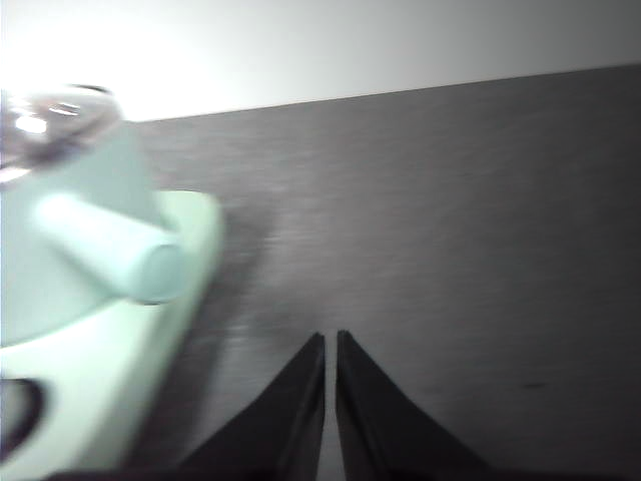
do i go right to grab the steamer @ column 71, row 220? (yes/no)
No
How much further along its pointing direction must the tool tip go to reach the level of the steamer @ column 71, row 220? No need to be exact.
Approximately 10 centimetres
